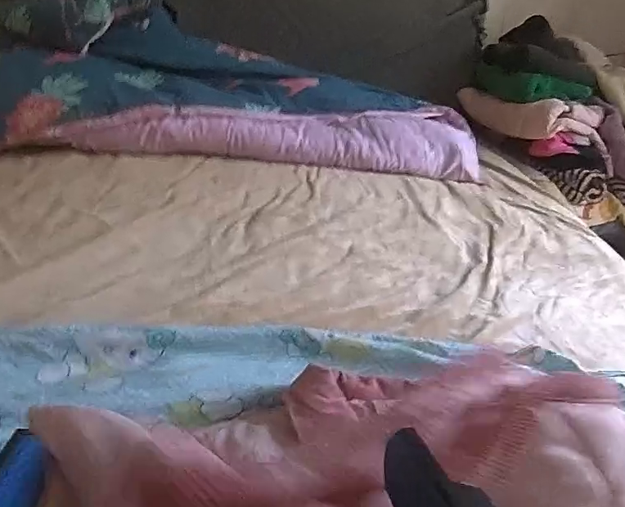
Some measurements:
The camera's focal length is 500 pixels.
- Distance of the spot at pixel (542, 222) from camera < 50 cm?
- no
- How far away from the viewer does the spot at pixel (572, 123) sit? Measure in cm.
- 144.1 cm
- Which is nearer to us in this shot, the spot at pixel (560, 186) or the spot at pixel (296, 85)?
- the spot at pixel (296, 85)
